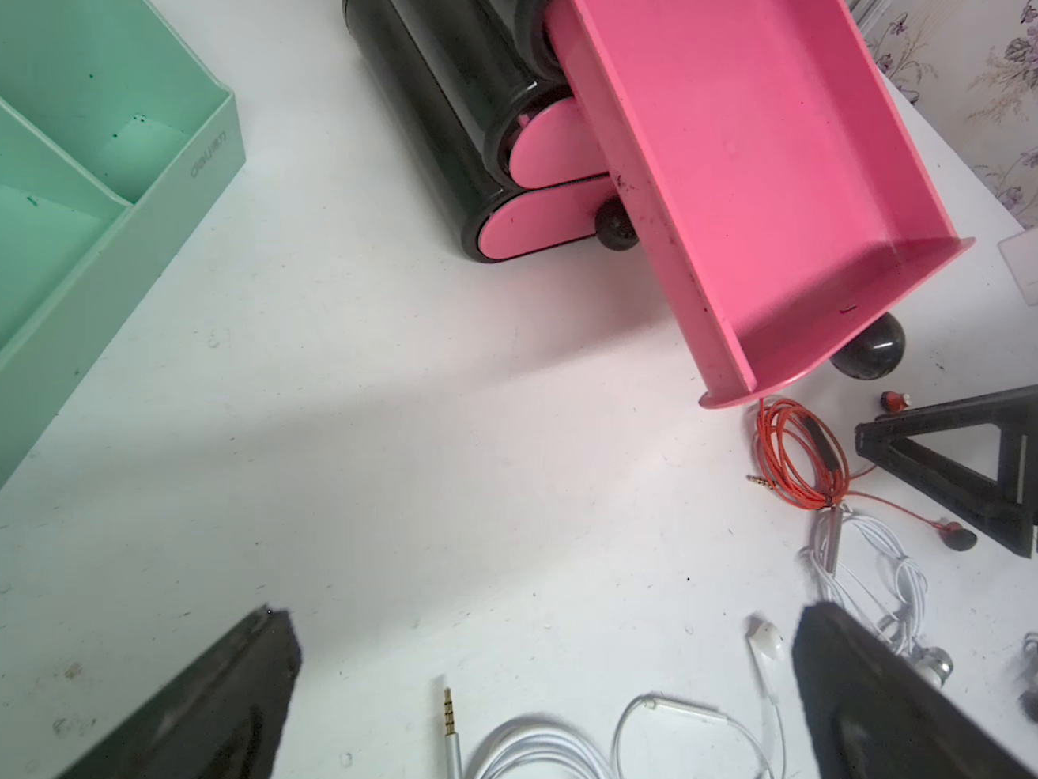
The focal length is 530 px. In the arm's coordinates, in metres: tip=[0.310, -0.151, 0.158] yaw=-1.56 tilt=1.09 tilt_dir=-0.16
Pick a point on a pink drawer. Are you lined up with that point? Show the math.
Pink drawer: pixel (743, 147)
Going straight down, the gripper lands at: (433, 677)
Gap right in the image ≈ 0.102 m
Gap up in the image ≈ 0.192 m
Image right, in the arm's axes = (cos(yaw), sin(yaw)) = (cos(-1.56), sin(-1.56)) = (0.011, -1.000)
Image up, in the arm's axes = (-sin(yaw), cos(yaw)) = (1.000, 0.011)
Move = gap right × image right + gap up × image up = 0.102 × (0.011, -1.000) + 0.192 × (1.000, 0.011) = (0.193, -0.100) m
Goal = tip + move = (0.310, -0.151) + (0.193, -0.100) = (0.503, -0.251) m
Length of the move = √(0.193² + (-0.100)²) = 0.217 m
Lined up (within 0.02 m)? 0.217 ≥ 0.02, so no
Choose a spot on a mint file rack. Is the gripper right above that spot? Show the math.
Mint file rack: pixel (5, 188)
Going straight down, the gripper lands at: (433, 677)
Gap right in the image ≈ -0.205 m
Gap up in the image ≈ 0.163 m
Image right, in the arm's axes = (cos(yaw), sin(yaw)) = (cos(-1.56), sin(-1.56)) = (0.011, -1.000)
Image up, in the arm's axes = (-sin(yaw), cos(yaw)) = (1.000, 0.011)
Move = gap right × image right + gap up × image up = -0.205 × (0.011, -1.000) + 0.163 × (1.000, 0.011) = (0.161, 0.207) m
Goal = tip + move = (0.310, -0.151) + (0.161, 0.207) = (0.471, 0.056) m
Length of the move = √(0.161² + 0.207²) = 0.262 m
Lined up (within 0.02 m)? 0.262 ≥ 0.02, so no
